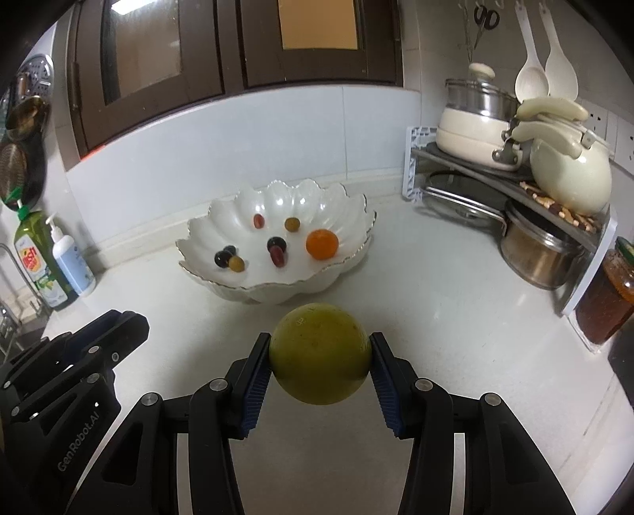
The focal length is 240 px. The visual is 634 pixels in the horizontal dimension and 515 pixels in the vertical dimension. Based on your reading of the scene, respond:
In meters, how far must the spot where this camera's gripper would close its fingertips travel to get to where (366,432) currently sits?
0.118

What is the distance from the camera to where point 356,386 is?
0.320 feet

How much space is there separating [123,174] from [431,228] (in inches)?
23.45

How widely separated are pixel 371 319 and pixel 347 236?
0.432ft

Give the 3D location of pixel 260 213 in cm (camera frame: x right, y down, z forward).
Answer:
(-11.1, -10.9, 43.2)

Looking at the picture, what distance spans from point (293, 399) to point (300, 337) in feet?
0.480

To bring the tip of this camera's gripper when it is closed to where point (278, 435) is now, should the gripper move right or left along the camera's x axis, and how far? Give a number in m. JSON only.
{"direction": "left", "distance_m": 0.038}

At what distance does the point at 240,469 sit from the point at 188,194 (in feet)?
1.467

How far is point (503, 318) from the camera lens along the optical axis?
9.80 inches

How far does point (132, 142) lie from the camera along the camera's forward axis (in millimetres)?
297

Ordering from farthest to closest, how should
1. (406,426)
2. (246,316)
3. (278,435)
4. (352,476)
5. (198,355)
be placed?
(246,316), (198,355), (278,435), (352,476), (406,426)

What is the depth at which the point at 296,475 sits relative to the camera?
0.492ft

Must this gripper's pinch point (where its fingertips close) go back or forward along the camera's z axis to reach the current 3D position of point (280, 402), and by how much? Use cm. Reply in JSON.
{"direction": "forward", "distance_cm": 7.5}

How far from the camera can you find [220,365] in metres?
0.237

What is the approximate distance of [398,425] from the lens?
0.063m

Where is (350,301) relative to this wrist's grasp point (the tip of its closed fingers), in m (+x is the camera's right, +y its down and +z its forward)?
(0.036, -0.001, 0.168)

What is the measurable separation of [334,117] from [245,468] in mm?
531

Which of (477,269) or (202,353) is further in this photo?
(477,269)

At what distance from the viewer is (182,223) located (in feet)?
1.378

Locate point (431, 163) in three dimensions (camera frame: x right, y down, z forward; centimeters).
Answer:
(23.9, -23.6, 45.2)

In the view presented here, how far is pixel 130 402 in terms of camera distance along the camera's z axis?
18.9 cm

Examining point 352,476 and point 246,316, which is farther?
point 246,316

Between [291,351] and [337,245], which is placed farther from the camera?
[337,245]

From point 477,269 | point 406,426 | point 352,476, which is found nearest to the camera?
point 406,426

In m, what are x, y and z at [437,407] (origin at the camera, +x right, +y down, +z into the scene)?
(0.036, 0.042, 0.062)

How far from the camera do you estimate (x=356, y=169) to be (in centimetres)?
48.2

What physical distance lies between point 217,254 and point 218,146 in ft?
0.669
